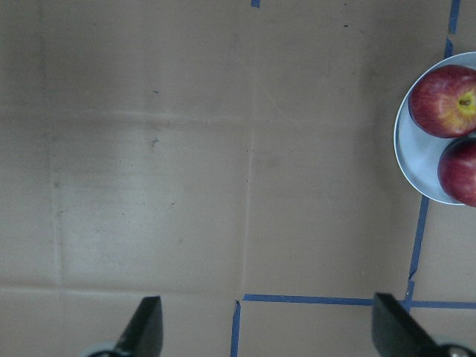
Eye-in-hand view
To touch the apple located at 442,100, the robot must shift its gripper 196 millimeters right, 118 millimeters up and 211 millimeters forward.
